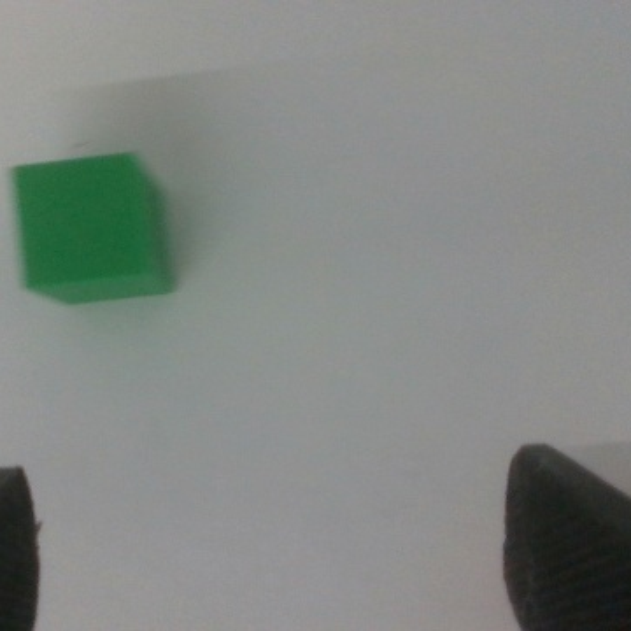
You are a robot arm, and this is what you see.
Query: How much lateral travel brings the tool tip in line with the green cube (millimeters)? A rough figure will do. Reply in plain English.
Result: That's 60mm to the left.
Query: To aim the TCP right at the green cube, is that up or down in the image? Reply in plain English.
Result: Camera frame says up.
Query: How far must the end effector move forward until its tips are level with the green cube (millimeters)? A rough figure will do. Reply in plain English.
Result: Roughly 174mm ahead of the tips.
